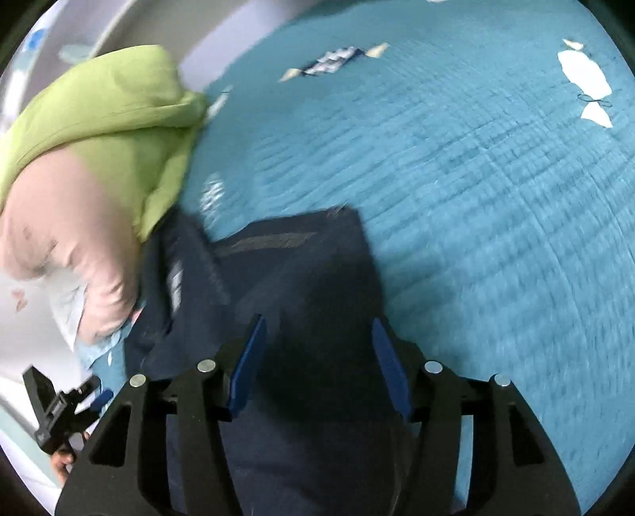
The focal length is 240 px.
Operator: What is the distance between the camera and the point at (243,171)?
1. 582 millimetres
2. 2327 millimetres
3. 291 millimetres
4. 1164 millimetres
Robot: 3
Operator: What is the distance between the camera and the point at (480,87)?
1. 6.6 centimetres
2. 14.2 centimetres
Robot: 2
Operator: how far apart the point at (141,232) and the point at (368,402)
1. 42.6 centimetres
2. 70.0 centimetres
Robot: 1
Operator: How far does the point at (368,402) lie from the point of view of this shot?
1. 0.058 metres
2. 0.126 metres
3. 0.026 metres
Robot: 2
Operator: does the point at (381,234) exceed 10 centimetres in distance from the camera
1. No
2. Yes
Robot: 2
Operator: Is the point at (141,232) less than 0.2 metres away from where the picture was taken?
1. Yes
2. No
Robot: 2
